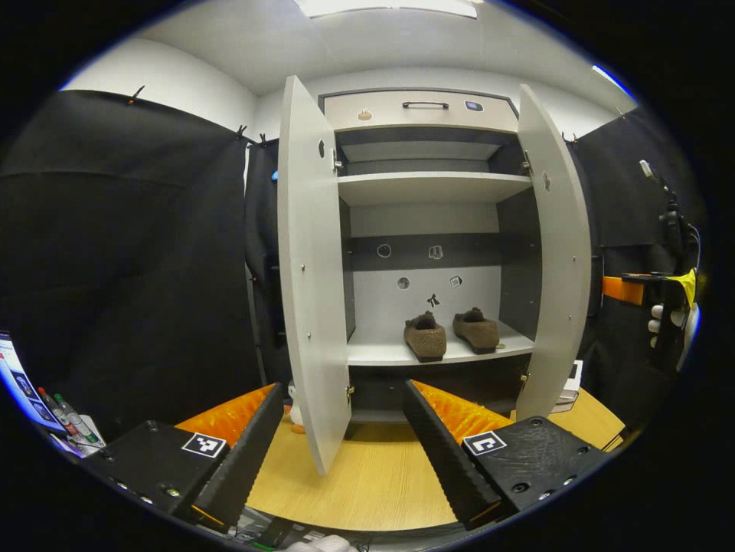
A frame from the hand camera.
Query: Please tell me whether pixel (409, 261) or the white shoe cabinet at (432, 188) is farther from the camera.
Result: Pixel (409, 261).
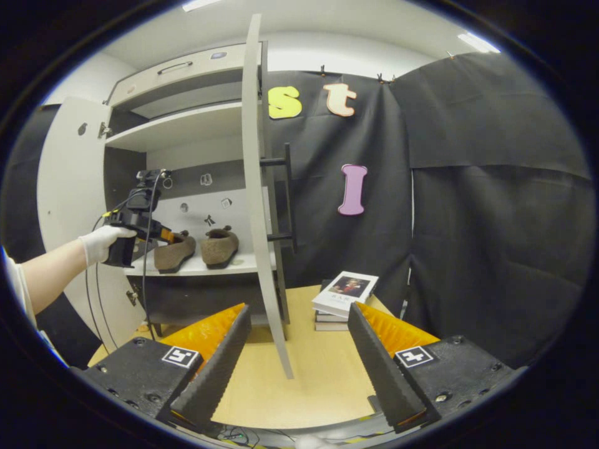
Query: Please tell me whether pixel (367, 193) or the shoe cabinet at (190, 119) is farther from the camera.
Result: Pixel (367, 193).
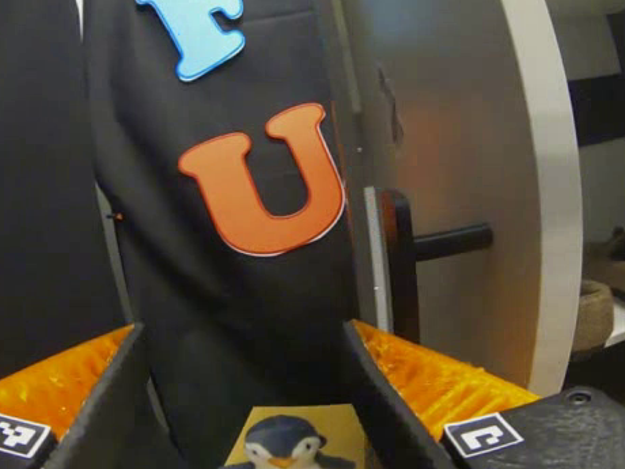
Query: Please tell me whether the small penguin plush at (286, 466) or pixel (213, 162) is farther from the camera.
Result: Pixel (213, 162).
